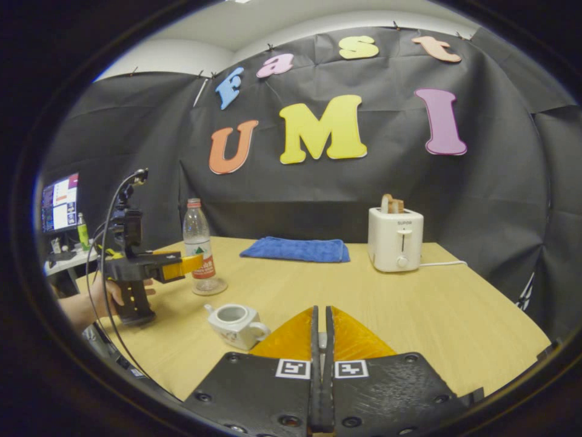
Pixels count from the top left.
The distance from the camera to point [439, 337] is 6.4 in.
Of point [362, 260] and point [424, 264], the one farther from the camera is point [362, 260].
Between point [362, 260] and point [249, 337], the distance is 17.3 in.
Measured from the camera, point [217, 264] is 22.9 in away.
Of the pair point [488, 246] and point [249, 337], the one farther out is point [488, 246].
The z-distance from the camera to point [270, 283] is 17.4 in.
The segment joining point [488, 246] and point [270, 283] has a length of 29.1 in.
